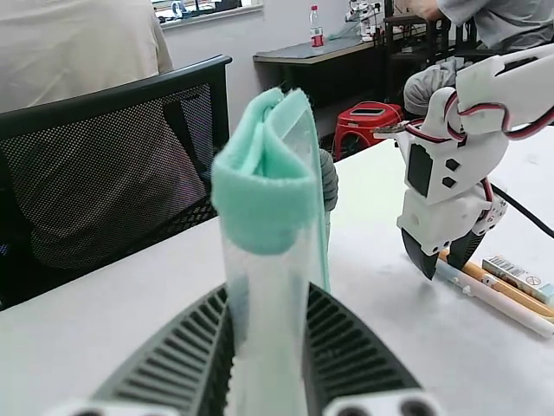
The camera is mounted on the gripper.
(1) Work out how far the spot at pixel (508, 334) is from the spot at pixel (78, 395).
A: 168 mm B: 341 mm
Solution: B
(2) Work out how far the spot at pixel (76, 348) is from the spot at pixel (144, 326).
A: 33 mm B: 46 mm C: 23 mm D: 65 mm
Solution: D
(3) Work out how far the spot at pixel (93, 354) is from the spot at pixel (143, 302).
A: 31 mm B: 63 mm
Solution: B
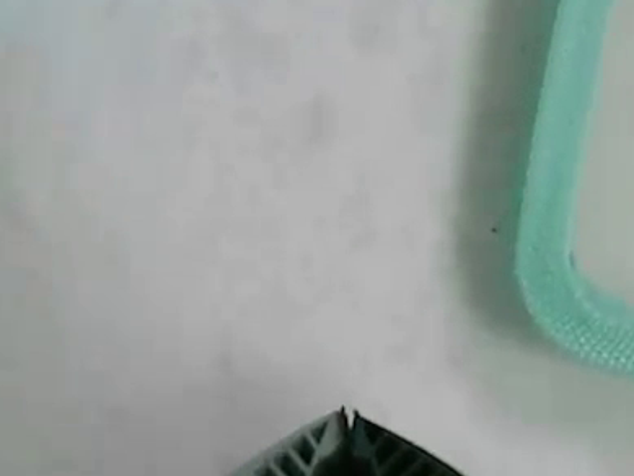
(4) Work out how far the spot at pixel (162, 39) is from the spot at pixel (308, 233).
A: 62 mm B: 118 mm C: 33 mm
Solution: A
(5) Work out how far the spot at pixel (111, 46) is from the spot at pixel (295, 274).
A: 75 mm B: 129 mm
Solution: A
(6) Work out how far the spot at pixel (194, 396) is from the spot at pixel (181, 344).
A: 13 mm B: 24 mm
Solution: A
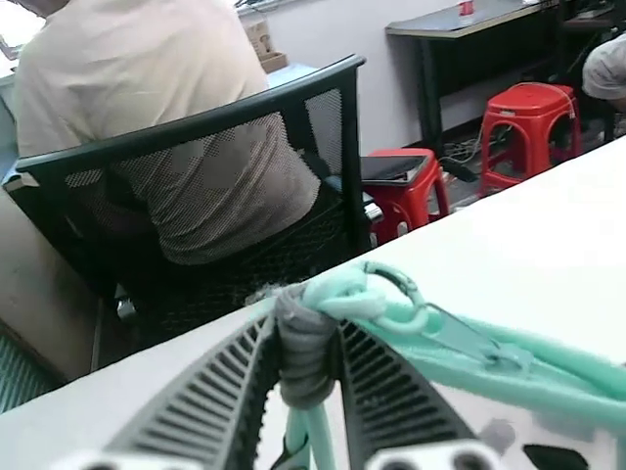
(7) Work out how far the spot at pixel (573, 309) is from the spot at pixel (499, 316).
A: 59 mm B: 30 mm
Solution: A
(8) Work out how far the spot at pixel (198, 122) is from the spot at pixel (233, 446).
A: 309 mm B: 583 mm C: 1102 mm D: 2081 mm
Solution: B
(9) Work out how far the spot at pixel (390, 369) is from the spot at pixel (606, 260).
A: 214 mm B: 407 mm C: 774 mm
Solution: B
